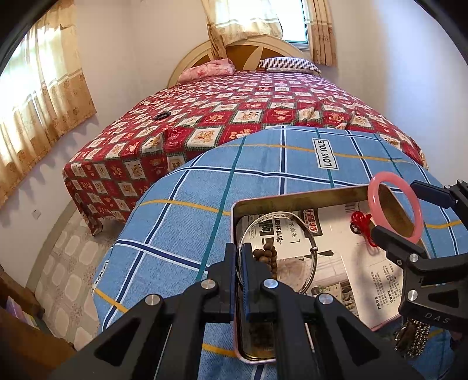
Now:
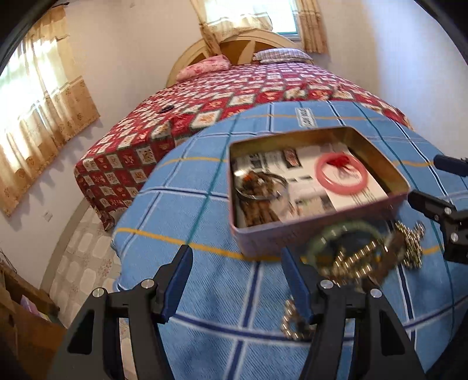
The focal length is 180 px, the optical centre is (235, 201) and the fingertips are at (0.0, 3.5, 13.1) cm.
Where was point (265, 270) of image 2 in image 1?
[268, 372]
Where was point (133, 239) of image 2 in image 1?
[113, 315]
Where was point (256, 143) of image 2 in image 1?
[270, 202]
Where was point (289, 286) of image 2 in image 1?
out of view
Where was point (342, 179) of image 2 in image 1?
[366, 255]
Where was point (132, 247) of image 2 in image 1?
[113, 326]
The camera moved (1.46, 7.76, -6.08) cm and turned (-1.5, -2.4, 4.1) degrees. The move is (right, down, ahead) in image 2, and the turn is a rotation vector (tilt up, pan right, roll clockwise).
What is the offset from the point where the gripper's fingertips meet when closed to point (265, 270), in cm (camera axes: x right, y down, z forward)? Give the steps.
In image 1: (268, 372)
Lens distortion: too large to triangulate
Depth ~ 16.3 cm
Right of the camera ~ 2.9 cm
Down from the camera ~ 6.7 cm
From the fingertips = (right, down, depth) - fingertips = (2.9, 6.7, 16.3) - (0.0, 3.5, 13.1) = (2.9, 3.2, 3.2) cm
Between the fingers? no
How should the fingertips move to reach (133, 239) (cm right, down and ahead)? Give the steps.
In image 1: (113, 315)
Lens distortion: too large to triangulate
Depth ~ 20.0 cm
Right of the camera ~ -13.1 cm
Down from the camera ~ 4.9 cm
From the fingertips = (right, down, depth) - fingertips = (-13.1, 4.9, 20.0) - (0.0, 3.5, 13.1) = (-13.1, 1.4, 6.9) cm
Between the fingers? no
